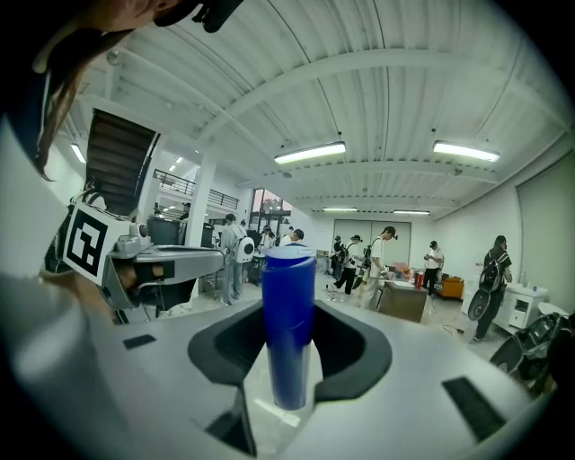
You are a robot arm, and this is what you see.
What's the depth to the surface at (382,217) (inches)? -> About 197.1 inches.
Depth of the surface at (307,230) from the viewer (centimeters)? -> About 561.3 centimeters.
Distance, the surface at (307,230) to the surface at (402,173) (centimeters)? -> About 387.3 centimeters.
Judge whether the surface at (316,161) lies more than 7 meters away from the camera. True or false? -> False.
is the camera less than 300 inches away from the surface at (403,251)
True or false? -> True.
